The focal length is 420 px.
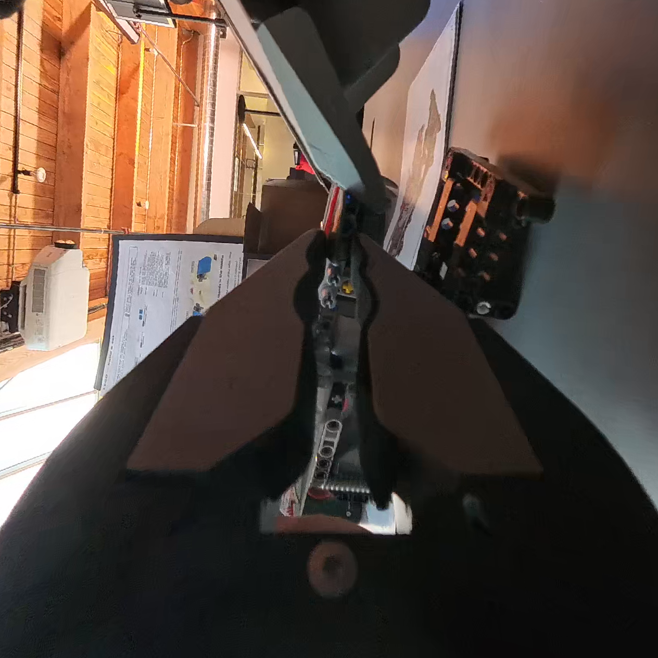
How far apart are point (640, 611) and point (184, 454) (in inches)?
2.50

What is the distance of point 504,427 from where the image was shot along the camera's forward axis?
73 mm

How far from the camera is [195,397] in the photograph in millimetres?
79

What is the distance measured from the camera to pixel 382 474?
0.078 meters

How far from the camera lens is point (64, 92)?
4.004m

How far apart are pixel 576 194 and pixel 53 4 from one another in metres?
5.448

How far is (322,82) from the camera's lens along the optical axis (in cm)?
11.3

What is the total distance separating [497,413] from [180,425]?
0.179 feet

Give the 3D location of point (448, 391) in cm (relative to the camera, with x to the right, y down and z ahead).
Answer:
(2.2, 1.1, 7.9)

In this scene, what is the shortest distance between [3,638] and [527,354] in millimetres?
138

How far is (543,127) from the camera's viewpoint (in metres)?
0.132

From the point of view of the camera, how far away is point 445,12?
0.250 m

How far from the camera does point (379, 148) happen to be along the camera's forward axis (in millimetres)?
498

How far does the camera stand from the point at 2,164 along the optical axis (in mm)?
3398

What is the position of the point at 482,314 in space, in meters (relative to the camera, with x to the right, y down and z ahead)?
(0.056, -0.007, 0.149)

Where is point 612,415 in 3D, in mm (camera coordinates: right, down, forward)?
(68, 20, 102)

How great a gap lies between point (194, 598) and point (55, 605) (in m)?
0.017
